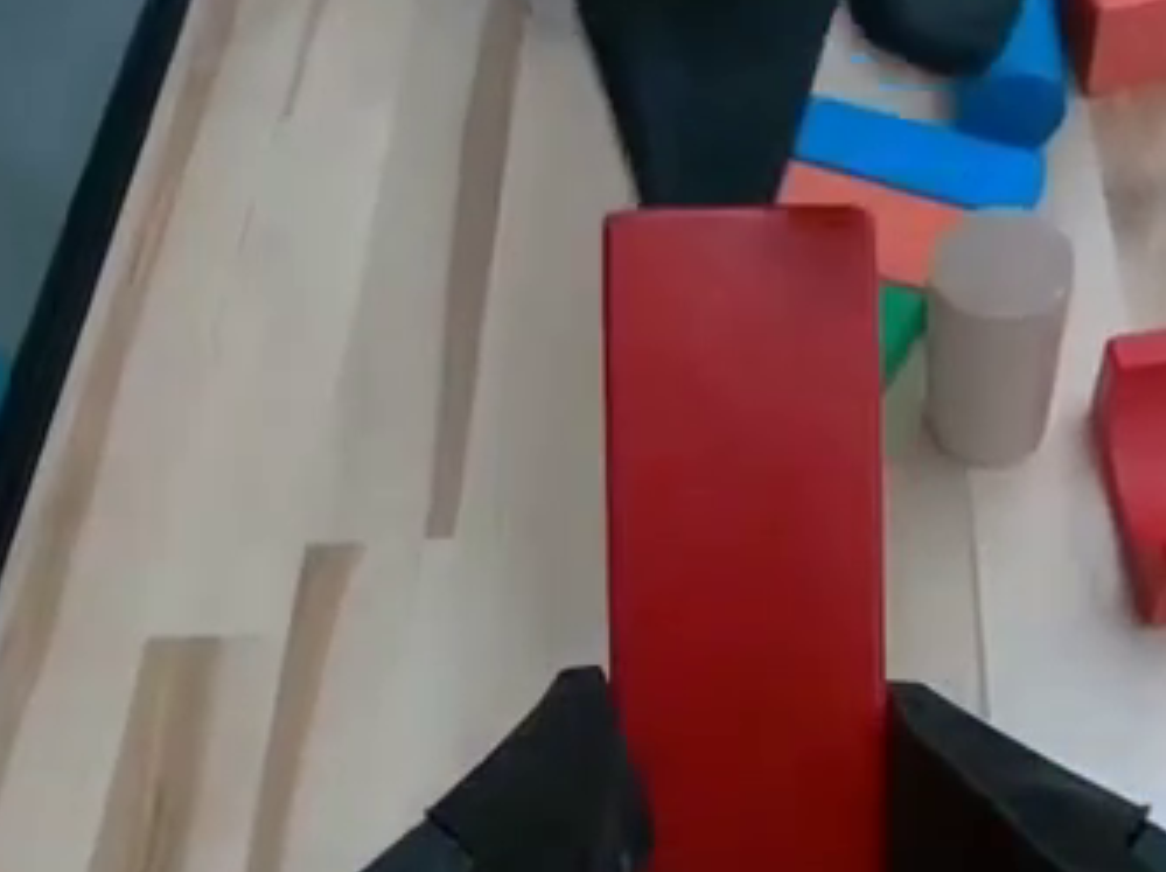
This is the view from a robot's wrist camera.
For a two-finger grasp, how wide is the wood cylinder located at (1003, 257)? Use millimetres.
28
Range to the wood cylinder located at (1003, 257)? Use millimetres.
237
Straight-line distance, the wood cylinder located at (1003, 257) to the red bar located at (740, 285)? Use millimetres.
157
